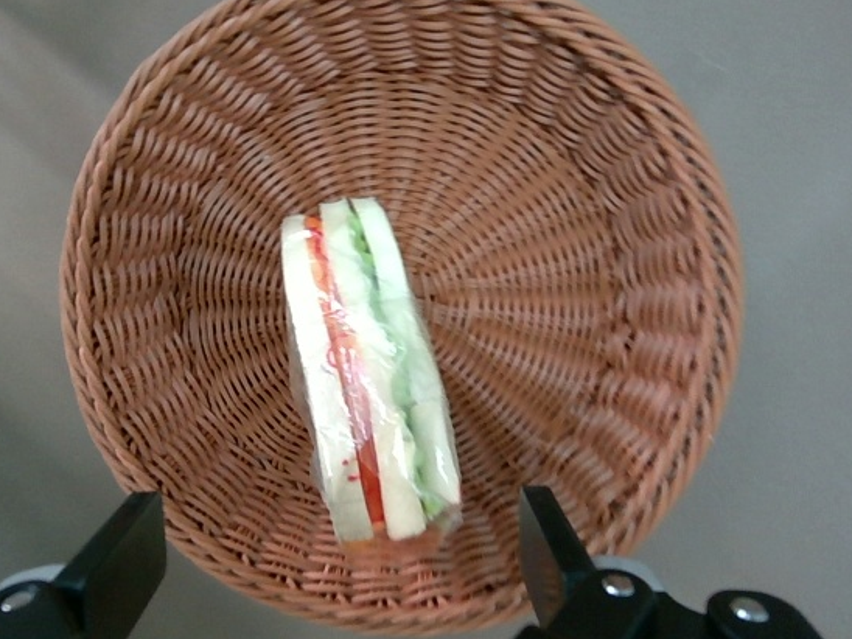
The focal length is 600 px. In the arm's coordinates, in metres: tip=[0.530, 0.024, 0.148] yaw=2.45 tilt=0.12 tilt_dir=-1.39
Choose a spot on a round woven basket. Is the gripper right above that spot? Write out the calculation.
Round woven basket: at (532, 176)
Where the gripper would land: (358, 415)
Error right in the image ≈ 0.074 m
Error up in the image ≈ 0.087 m
Image right, in the arm's axes = (cos(yaw), sin(yaw)) = (cos(2.45), sin(2.45)) = (-0.770, 0.638)
Image up, in the arm's axes = (-sin(yaw), cos(yaw)) = (-0.638, -0.770)
Move = error right × image right + error up × image up = 0.074 × (-0.770, 0.638) + 0.087 × (-0.638, -0.770) = (-0.112, -0.020) m
Target = tip + move = (0.530, 0.024) + (-0.112, -0.020) = (0.418, 0.004) m
Distance to move = √((-0.112)² + (-0.020)²) = 0.114 m
Lined up (within 0.02 m)? 0.114 ≥ 0.02, so no
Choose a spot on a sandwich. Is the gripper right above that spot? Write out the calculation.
Sandwich: at (369, 369)
Where the gripper would land: (358, 415)
Error right in the image ≈ 0.003 m
Error up in the image ≈ 0.013 m
Image right, in the arm's axes = (cos(yaw), sin(yaw)) = (cos(2.45), sin(2.45)) = (-0.770, 0.638)
Image up, in the arm's axes = (-sin(yaw), cos(yaw)) = (-0.638, -0.770)
Move = error right × image right + error up × image up = 0.003 × (-0.770, 0.638) + 0.013 × (-0.638, -0.770) = (-0.011, -0.008) m
Target = tip + move = (0.530, 0.024) + (-0.011, -0.008) = (0.519, 0.016) m
Distance to move = √((-0.011)² + (-0.008)²) = 0.014 m
Lined up (within 0.02 m)? 0.014 < 0.02, so yes
